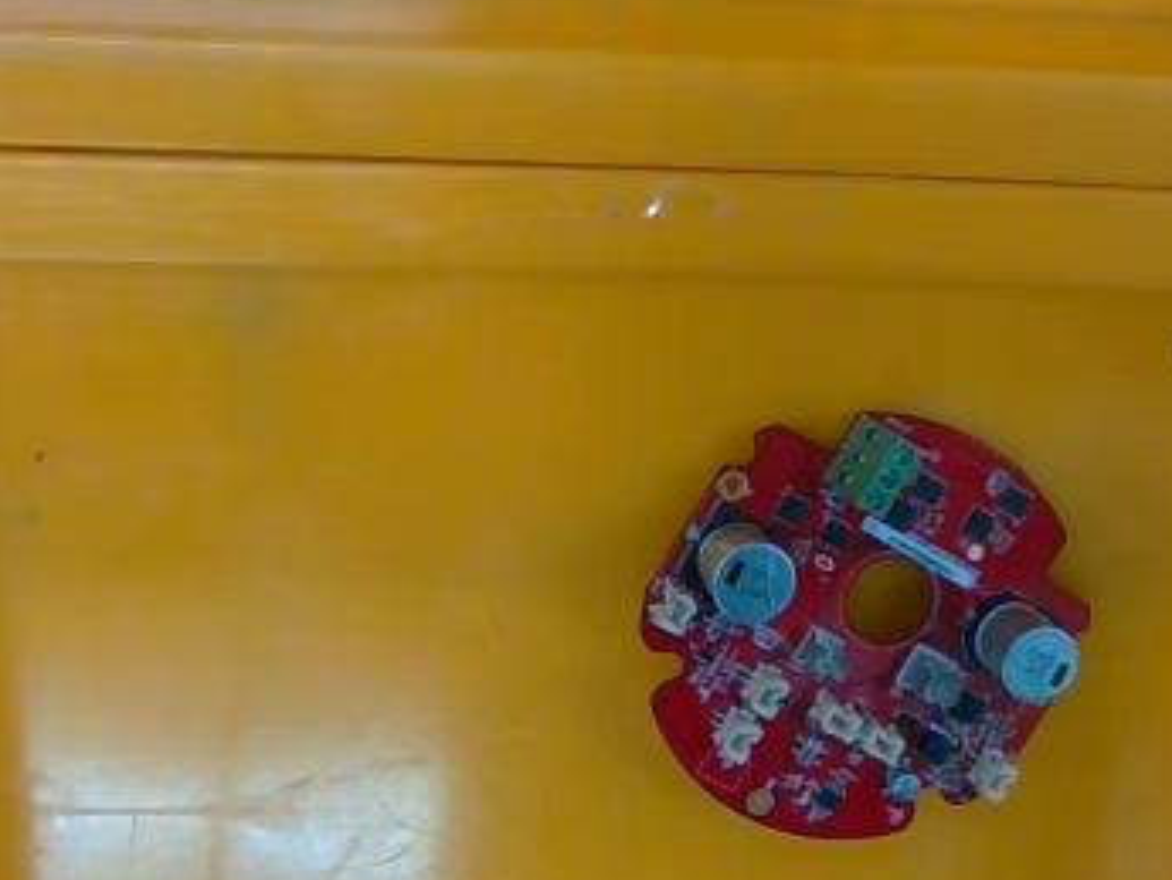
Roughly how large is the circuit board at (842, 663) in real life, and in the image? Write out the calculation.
True size ≈ 9.1 cm
Edges: (751, 818), (974, 440)
Apparent size = √((974 − 751)² + (818 − 440)²) = 439 px
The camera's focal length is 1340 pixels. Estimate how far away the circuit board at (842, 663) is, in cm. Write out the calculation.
Distance = focal length × true size ÷ apparent size = 1340 × 9.1 ÷ 439 = 27.8 cm
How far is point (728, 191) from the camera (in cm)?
18.5
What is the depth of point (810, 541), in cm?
26.7
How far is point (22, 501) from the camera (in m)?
0.261
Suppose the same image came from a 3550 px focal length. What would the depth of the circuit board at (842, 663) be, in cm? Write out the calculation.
Distance = focal length × true size ÷ apparent size = 3550 × 9.1 ÷ 439 = 73.6 cm
